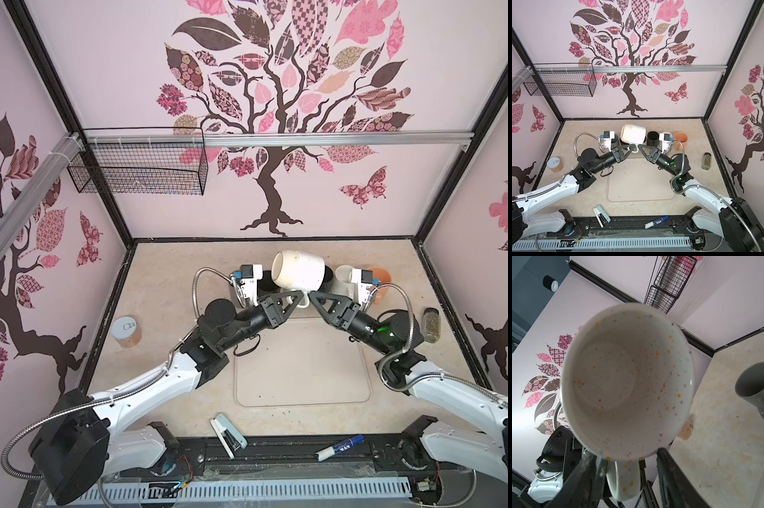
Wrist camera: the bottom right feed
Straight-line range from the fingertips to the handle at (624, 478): 0.7 in.
